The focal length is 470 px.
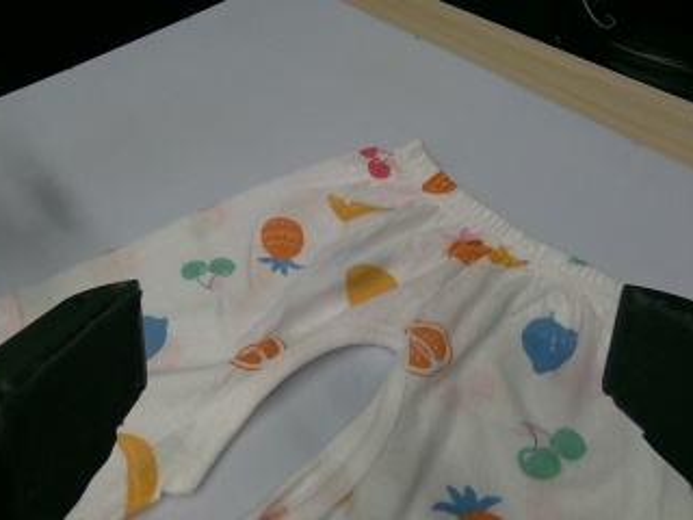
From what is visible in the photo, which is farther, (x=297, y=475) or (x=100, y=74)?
(x=100, y=74)

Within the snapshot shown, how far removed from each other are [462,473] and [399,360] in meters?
0.054

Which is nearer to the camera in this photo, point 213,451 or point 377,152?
point 213,451

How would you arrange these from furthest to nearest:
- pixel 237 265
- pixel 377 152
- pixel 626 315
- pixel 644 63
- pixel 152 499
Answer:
pixel 644 63, pixel 377 152, pixel 237 265, pixel 152 499, pixel 626 315

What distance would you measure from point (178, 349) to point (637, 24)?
5.495ft

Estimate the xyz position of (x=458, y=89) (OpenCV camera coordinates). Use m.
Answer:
(0.085, -0.131, 0.365)

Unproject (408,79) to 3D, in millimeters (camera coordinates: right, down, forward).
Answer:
(49, -145, 378)

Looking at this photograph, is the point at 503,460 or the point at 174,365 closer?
the point at 503,460

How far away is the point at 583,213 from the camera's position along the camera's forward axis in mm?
283

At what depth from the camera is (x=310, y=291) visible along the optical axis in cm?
24.6

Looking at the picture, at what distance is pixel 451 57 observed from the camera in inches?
15.49

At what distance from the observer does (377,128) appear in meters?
0.343

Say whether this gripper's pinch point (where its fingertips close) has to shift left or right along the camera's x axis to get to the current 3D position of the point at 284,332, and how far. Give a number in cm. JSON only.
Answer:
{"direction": "left", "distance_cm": 3.5}

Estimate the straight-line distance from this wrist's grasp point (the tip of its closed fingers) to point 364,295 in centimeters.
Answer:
13.3

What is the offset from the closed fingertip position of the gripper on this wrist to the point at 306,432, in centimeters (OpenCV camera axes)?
(-2.2, 7.2, 10.1)

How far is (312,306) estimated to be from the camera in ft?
0.799

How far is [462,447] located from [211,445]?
0.363ft

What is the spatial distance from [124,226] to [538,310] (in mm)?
253

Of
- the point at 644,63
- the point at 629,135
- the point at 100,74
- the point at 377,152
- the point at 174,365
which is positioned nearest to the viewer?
the point at 174,365

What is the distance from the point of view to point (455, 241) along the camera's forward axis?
0.861 ft

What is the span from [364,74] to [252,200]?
0.160 m

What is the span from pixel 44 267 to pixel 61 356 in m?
0.268

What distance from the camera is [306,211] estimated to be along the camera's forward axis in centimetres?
29.5

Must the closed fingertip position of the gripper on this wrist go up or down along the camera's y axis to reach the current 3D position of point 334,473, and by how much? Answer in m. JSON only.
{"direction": "down", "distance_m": 0.084}

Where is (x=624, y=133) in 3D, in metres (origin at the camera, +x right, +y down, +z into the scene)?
(0.206, -0.094, 0.357)

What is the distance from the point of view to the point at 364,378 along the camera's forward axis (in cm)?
22.8

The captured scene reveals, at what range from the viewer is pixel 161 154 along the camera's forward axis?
342 mm
